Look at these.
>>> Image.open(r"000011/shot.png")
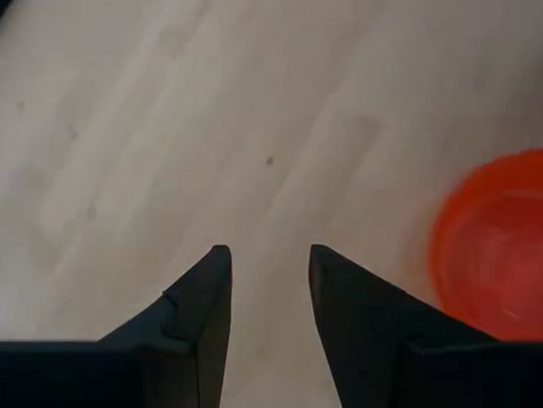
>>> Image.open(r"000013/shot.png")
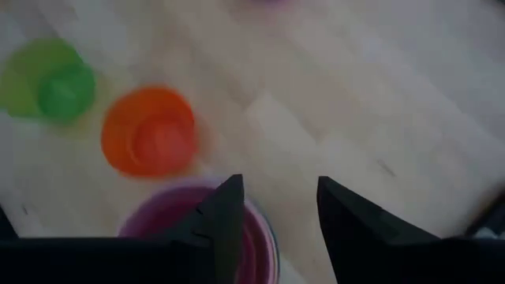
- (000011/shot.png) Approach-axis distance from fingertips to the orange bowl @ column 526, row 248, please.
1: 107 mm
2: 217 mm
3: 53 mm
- 1
